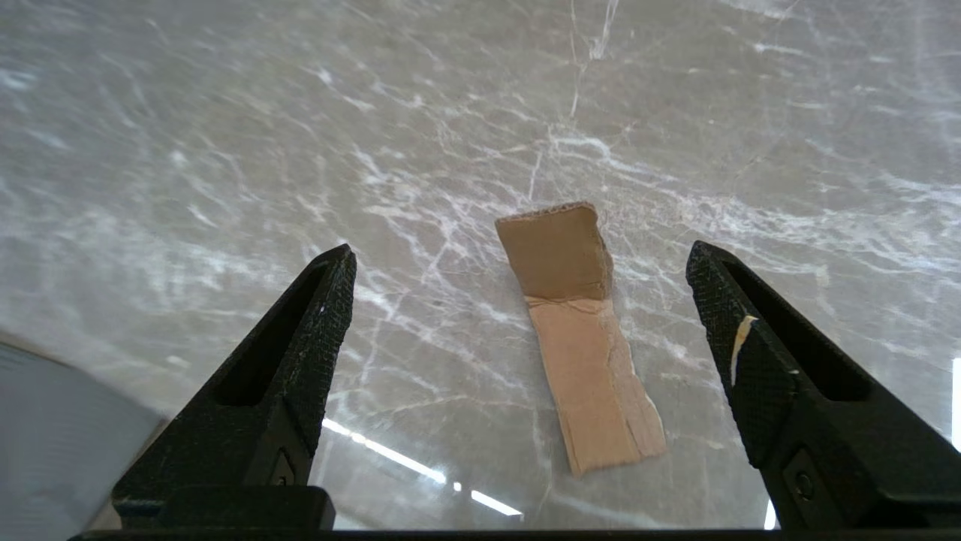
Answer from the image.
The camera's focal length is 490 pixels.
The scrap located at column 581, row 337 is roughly 0.04 meters across.
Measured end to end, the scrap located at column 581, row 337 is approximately 0.11 meters.
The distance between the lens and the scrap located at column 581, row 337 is 0.23 meters.
